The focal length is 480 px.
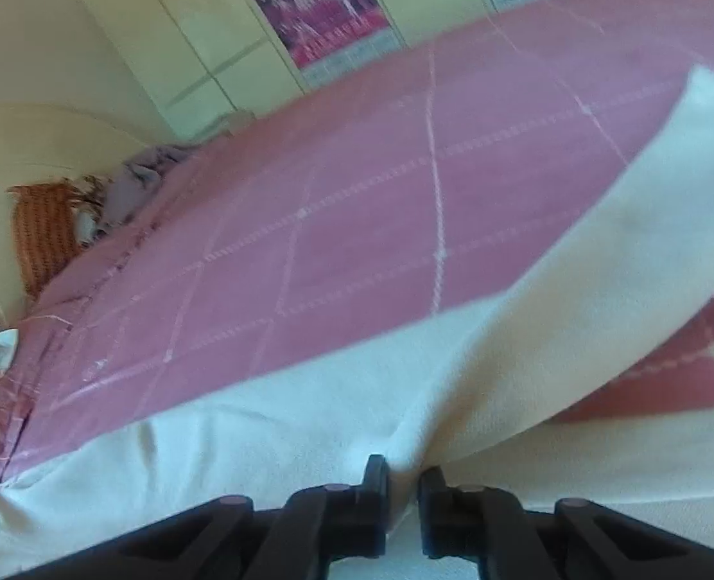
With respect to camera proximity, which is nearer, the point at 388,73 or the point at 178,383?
the point at 178,383

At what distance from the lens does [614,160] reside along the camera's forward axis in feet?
1.154

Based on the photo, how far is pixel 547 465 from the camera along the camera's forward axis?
0.615ft

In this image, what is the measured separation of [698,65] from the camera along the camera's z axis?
40.8 centimetres

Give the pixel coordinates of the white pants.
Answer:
(479,368)

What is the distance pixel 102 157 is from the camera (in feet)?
5.188

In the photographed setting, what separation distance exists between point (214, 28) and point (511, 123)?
71.16 inches

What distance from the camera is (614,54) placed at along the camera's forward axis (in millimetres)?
526

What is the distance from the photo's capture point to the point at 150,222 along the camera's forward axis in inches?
43.59

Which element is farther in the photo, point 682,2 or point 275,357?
point 682,2

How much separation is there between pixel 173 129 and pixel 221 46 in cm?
48.1

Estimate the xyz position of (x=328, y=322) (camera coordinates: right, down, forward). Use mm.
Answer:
(-23, 26, 385)

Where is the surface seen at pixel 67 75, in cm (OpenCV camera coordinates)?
(-116.2, -89.1, 151.7)

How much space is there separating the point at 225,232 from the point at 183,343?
0.224 metres

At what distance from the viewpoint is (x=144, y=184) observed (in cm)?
130.9

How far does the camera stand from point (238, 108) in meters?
2.033

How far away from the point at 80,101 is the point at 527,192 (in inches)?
73.01

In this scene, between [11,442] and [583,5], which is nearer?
[11,442]
